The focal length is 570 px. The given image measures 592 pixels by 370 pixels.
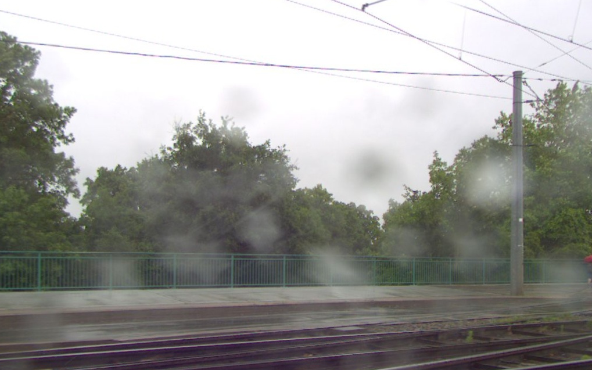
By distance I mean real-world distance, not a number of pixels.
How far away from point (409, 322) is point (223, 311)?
16.3ft

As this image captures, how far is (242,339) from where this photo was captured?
27.4 ft

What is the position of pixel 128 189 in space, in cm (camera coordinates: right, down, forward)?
(-1948, 41, 6512)

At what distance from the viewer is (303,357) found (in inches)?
285

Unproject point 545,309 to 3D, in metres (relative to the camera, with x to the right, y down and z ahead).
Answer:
(5.93, 2.89, 14.02)

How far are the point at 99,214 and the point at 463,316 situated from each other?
36851 mm

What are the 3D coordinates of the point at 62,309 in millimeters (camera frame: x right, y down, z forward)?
(-5134, 2613, 11977)

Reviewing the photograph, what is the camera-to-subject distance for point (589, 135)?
142ft

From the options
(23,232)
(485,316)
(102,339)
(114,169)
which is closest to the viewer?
(102,339)

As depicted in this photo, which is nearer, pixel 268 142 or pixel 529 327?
pixel 529 327

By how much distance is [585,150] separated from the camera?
40.9 m

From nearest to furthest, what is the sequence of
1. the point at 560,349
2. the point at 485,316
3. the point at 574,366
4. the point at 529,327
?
the point at 574,366, the point at 560,349, the point at 529,327, the point at 485,316

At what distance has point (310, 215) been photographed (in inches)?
2184

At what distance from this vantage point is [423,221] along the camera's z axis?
95.8ft

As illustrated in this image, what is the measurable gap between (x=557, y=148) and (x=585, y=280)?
37.7 ft

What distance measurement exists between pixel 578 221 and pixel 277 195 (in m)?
20.8

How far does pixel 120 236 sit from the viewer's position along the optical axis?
1541 inches

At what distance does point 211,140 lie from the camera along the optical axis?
155ft

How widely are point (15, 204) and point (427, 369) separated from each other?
24607 mm

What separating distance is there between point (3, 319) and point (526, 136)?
42.8 meters

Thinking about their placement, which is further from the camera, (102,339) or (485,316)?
(485,316)

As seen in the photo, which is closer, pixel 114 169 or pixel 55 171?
pixel 55 171

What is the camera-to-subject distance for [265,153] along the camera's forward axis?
165ft
